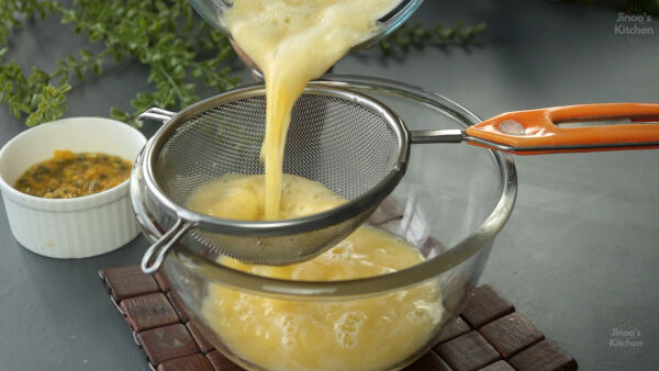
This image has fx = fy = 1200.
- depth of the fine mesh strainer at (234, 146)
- 70.8 centimetres.
